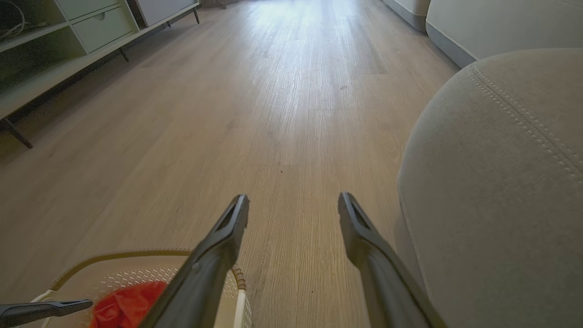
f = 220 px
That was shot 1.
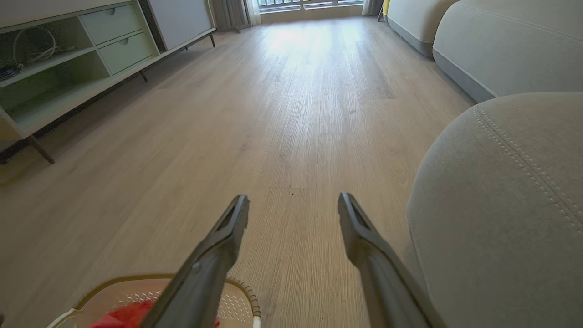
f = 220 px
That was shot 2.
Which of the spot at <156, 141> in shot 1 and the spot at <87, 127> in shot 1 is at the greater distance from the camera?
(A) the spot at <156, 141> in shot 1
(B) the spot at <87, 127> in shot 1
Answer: B
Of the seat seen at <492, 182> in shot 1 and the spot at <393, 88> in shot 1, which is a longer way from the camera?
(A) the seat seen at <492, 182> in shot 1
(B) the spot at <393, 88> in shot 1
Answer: B
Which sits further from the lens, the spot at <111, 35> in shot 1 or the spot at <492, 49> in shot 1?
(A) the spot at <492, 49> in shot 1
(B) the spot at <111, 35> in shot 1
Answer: B
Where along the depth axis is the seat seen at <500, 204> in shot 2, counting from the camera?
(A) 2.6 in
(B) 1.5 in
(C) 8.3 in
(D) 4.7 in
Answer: C
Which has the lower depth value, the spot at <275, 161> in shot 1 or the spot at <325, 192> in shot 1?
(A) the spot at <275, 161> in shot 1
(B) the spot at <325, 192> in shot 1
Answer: B
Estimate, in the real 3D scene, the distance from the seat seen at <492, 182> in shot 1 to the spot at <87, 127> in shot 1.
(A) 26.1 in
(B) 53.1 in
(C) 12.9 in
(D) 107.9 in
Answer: B
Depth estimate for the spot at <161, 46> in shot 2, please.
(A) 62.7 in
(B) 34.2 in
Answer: A
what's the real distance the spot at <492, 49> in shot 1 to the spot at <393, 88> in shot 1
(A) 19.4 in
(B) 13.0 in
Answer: B
